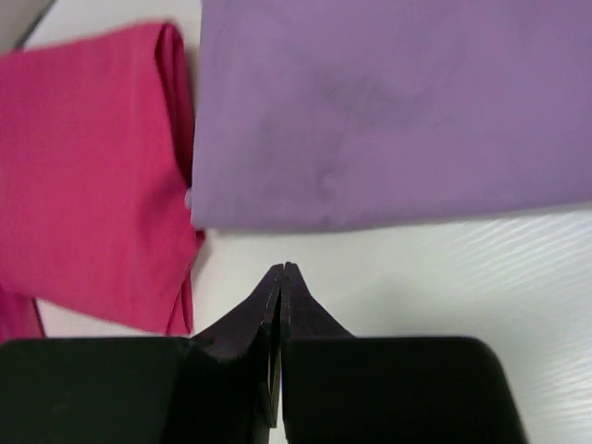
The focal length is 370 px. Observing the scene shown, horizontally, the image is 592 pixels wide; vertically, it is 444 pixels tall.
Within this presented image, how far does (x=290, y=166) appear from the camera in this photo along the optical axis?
23.8cm

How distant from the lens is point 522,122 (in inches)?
6.93

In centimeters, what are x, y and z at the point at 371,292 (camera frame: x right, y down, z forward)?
(4.8, 4.5, 24.1)

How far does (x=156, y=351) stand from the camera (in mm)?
33

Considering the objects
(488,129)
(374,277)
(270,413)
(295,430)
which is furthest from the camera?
(374,277)

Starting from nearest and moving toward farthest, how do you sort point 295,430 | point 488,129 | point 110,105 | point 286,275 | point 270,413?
point 295,430
point 270,413
point 286,275
point 488,129
point 110,105

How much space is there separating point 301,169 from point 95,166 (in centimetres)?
20.0

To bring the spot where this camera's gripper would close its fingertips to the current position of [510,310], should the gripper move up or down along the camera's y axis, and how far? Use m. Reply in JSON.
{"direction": "down", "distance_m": 0.029}

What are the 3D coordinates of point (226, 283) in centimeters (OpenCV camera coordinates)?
(-5.8, 4.7, 29.5)

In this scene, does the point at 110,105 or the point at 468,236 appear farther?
the point at 110,105

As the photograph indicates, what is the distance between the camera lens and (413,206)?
21.2 cm

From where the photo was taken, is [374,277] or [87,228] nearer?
[374,277]

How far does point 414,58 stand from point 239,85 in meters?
0.114

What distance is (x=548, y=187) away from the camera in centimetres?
17.7

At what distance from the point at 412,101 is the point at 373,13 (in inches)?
2.28

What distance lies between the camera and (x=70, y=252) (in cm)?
34.4

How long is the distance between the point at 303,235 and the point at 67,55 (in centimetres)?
27.1

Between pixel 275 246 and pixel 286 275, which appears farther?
pixel 275 246

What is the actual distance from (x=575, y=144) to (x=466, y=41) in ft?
0.242

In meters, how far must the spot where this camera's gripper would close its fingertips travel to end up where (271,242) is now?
0.126

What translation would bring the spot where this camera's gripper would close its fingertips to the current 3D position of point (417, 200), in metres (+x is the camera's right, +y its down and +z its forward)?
(0.074, -0.033, 0.060)

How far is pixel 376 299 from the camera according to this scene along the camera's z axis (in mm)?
239

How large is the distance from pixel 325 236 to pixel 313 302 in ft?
0.509

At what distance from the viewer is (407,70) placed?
0.662ft

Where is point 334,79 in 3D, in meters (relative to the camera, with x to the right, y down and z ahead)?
(0.022, -0.089, 0.222)

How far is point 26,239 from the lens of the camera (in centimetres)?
36.4

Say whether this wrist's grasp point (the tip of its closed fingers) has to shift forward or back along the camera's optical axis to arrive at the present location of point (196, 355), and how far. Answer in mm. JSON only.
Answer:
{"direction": "back", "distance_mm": 113}
